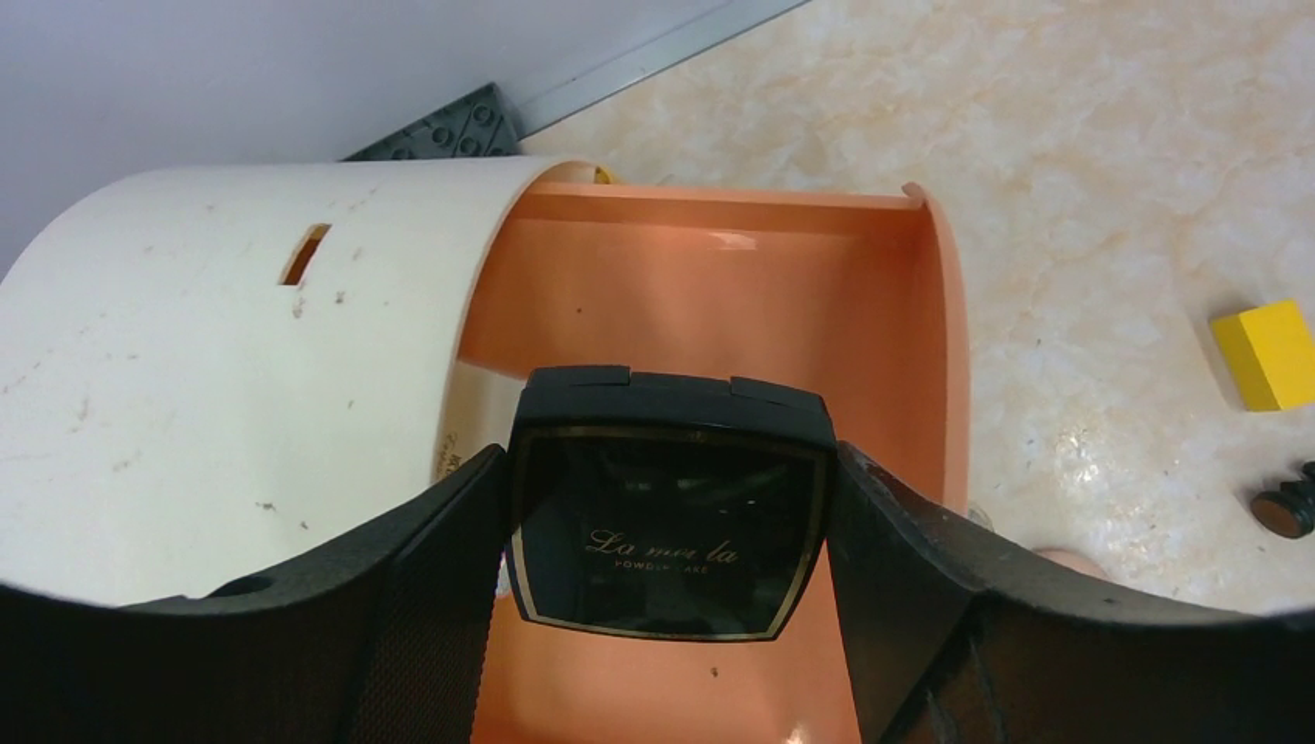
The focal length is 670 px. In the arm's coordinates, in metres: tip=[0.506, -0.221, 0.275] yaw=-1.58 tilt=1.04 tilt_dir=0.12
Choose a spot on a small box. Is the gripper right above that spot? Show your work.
Small box: pixel (1263, 337)
Where the gripper would land: (668, 459)
Error right in the picture: about 0.244 m
Error up in the picture: about 0.062 m
Picture right, in the arm's axes = (cos(yaw), sin(yaw)) = (cos(-1.58), sin(-1.58)) = (-0.009, -1.000)
Picture up, in the arm's axes = (-sin(yaw), cos(yaw)) = (1.000, -0.009)
Move = error right * picture right + error up * picture up = 0.244 * (-0.009, -1.000) + 0.062 * (1.000, -0.009) = (0.060, -0.245) m
Target = tip + move = (0.506, -0.221) + (0.060, -0.245) = (0.566, -0.466) m
Length of the move = sqrt(0.060^2 + (-0.245)^2) = 0.252 m
Lined up (within 0.02 m)? 0.252 >= 0.02, so no
